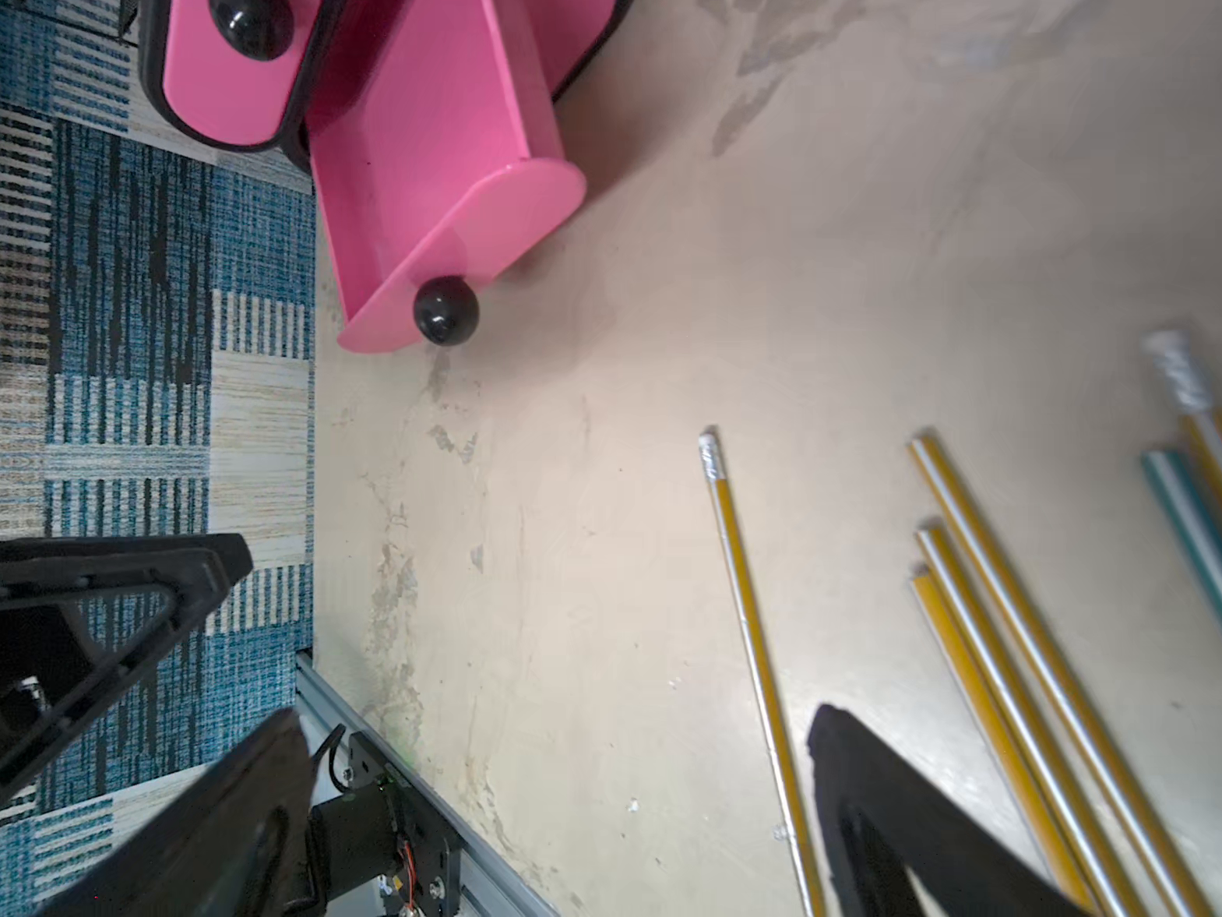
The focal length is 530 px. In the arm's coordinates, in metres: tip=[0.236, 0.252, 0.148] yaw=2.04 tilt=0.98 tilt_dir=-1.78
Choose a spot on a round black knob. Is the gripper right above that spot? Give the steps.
Round black knob: pixel (445, 311)
Going straight down, the gripper lands at: (857, 627)
Offset right in the picture ≈ -0.137 m
Offset up in the picture ≈ 0.119 m
Picture right, in the arm's axes = (cos(yaw), sin(yaw)) = (cos(2.04), sin(2.04)) = (-0.452, 0.892)
Picture up, in the arm's axes = (-sin(yaw), cos(yaw)) = (-0.892, -0.452)
Move = offset right × picture right + offset up × picture up = -0.137 × (-0.452, 0.892) + 0.119 × (-0.892, -0.452) = (-0.044, -0.176) m
New position = tip + move = (0.236, 0.252) + (-0.044, -0.176) = (0.192, 0.076) m
Distance to move = √((-0.044)² + (-0.176)²) = 0.181 m
Lined up (within 0.02 m)? 0.181 ≥ 0.02, so no
